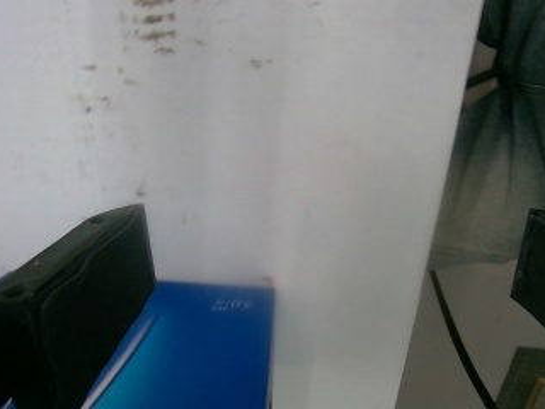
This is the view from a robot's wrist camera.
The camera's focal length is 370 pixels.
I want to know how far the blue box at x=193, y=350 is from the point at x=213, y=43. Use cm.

22.3 cm

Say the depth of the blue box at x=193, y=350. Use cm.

26.5 cm

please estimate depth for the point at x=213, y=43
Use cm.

27.6 cm

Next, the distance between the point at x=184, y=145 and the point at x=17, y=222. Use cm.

16.6 cm

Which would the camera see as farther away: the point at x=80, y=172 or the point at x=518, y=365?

the point at x=518, y=365

